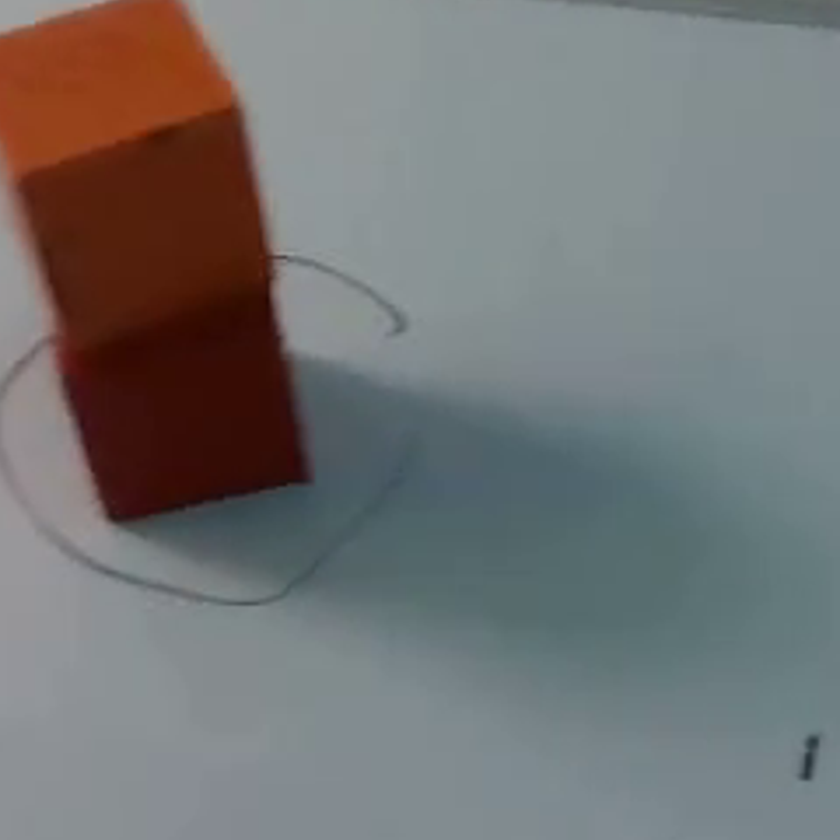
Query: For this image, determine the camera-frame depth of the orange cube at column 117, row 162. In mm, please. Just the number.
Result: 434
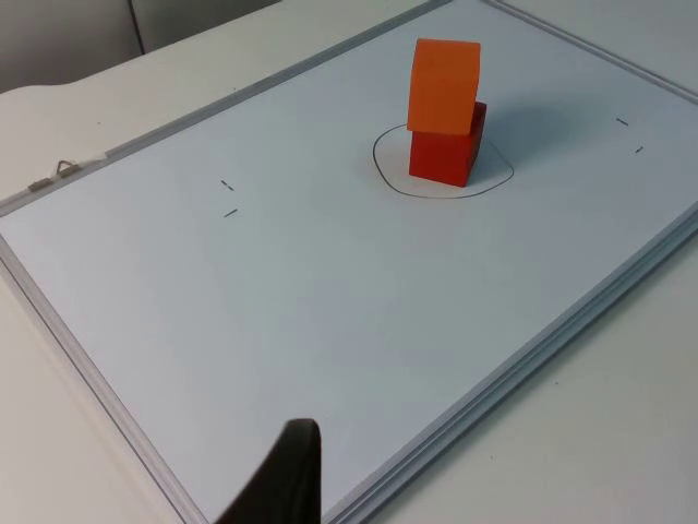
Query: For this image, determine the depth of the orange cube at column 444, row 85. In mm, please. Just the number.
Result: 493
